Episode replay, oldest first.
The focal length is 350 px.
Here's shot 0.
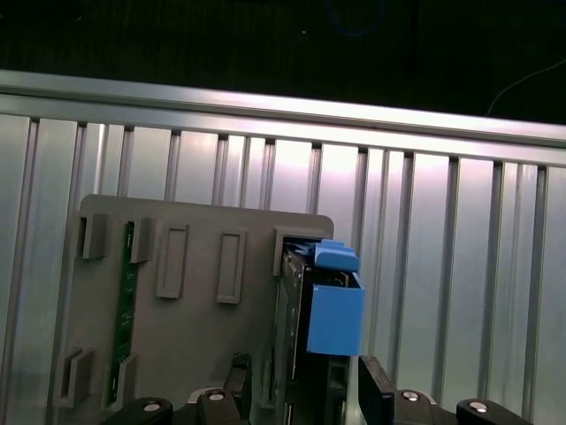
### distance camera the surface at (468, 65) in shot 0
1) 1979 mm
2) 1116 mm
2)

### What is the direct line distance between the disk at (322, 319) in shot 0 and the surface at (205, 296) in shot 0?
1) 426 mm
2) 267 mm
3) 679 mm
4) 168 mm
4)

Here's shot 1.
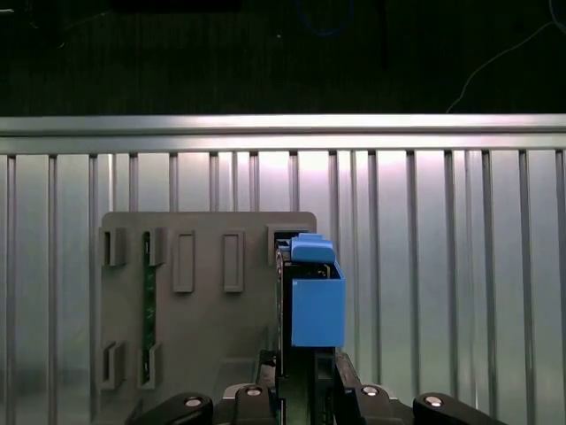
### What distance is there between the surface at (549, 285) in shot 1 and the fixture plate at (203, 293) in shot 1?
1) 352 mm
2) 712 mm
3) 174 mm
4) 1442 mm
1)

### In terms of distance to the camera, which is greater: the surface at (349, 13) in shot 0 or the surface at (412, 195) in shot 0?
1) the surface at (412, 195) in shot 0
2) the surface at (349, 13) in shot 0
2)

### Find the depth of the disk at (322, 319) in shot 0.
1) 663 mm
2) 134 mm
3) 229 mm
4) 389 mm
2)

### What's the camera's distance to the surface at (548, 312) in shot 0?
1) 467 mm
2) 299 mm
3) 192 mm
2)

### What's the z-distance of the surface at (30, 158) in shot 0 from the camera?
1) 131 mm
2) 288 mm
2)

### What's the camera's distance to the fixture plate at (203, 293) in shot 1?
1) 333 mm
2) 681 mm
1)

